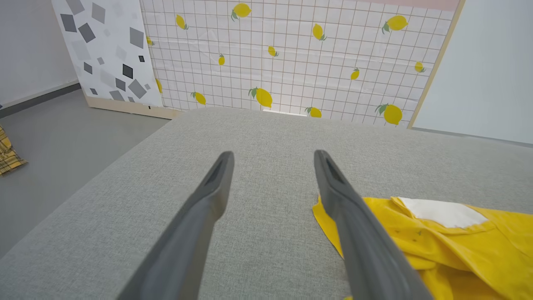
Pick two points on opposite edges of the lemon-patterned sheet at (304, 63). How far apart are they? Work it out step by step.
Real size ≈ 120.9 cm
Endpoints: (153, 63), (434, 63)
Apparent size = 434 - 153 = 281 px
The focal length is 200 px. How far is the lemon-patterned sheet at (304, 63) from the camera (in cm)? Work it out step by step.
Distance from the camera = focal length * real size / apparent size = 200 * 120.9 / 281 = 86.0 cm
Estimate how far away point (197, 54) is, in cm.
90.4
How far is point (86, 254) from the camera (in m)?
0.184
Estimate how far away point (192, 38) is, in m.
0.873
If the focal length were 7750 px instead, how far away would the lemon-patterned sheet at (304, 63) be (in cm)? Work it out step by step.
Distance from the camera = focal length * real size / apparent size = 7750 * 120.9 / 281 = 3334.4 cm
